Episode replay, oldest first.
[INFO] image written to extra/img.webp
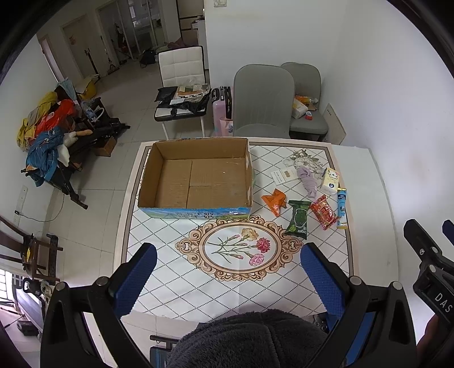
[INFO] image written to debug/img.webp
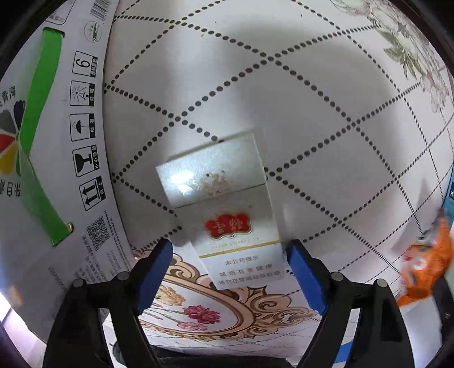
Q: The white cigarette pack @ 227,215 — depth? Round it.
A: Depth: 10 centimetres.
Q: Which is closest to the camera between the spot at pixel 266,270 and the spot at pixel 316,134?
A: Should be the spot at pixel 316,134.
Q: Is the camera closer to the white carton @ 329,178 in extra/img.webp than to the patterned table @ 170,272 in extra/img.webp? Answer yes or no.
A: no
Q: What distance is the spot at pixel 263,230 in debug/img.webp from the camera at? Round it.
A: 10 centimetres from the camera.
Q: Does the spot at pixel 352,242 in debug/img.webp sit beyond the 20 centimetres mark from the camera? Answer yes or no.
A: no
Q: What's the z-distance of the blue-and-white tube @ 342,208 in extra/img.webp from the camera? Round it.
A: I'd say 54 centimetres.
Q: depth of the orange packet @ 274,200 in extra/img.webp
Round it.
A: Close to 54 centimetres.
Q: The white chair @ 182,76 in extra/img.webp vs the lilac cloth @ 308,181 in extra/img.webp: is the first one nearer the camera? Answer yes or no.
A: no
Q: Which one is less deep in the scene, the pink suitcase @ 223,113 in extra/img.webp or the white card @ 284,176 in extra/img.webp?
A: The white card is nearer the lens.
